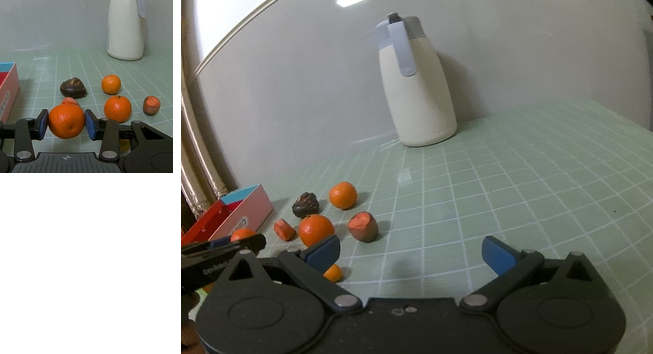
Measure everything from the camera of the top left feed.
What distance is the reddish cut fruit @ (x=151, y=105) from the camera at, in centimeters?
About 19.3 cm.
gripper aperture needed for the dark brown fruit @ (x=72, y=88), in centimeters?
roughly 4.3 cm
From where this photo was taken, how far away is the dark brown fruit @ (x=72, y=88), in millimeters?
Estimated at 258 mm.
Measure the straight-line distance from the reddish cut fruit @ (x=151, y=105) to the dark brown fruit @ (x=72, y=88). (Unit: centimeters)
The distance is about 13.8 cm.
